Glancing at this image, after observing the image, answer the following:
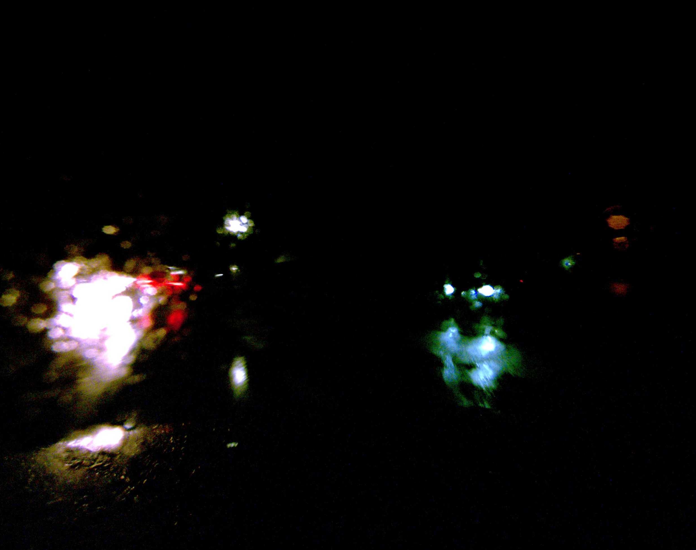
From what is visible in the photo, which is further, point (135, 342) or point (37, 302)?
point (37, 302)

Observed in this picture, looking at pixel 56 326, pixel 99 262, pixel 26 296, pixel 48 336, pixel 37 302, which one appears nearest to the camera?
pixel 48 336

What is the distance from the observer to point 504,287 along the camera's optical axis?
10.1 m

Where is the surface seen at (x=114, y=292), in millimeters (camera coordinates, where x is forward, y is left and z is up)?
(17842, 15786, -1208)

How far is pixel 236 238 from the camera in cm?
5272

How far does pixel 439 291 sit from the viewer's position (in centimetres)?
1965

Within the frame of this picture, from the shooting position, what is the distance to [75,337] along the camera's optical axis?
7305 millimetres

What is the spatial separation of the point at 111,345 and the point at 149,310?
10495mm

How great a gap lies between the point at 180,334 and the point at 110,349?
63.2 inches

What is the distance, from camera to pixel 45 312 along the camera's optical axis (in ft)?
40.4

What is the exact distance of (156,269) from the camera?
35.9 m

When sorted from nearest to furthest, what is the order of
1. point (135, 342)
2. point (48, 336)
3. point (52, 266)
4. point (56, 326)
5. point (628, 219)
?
point (135, 342) → point (48, 336) → point (56, 326) → point (628, 219) → point (52, 266)

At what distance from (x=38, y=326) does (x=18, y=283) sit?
107ft

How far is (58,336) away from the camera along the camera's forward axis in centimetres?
723

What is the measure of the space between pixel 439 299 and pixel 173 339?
1277cm

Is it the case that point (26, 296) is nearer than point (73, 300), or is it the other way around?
point (73, 300)

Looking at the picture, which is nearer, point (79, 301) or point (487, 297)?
point (487, 297)

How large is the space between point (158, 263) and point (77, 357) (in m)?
37.0

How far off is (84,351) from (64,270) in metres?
58.5

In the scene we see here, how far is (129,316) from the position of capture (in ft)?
35.4

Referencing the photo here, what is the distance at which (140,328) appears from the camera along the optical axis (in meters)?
8.33

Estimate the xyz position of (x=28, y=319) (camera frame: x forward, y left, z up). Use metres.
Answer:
(10.32, 12.39, -1.75)

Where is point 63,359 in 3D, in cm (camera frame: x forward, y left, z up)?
(536, 575, -172)
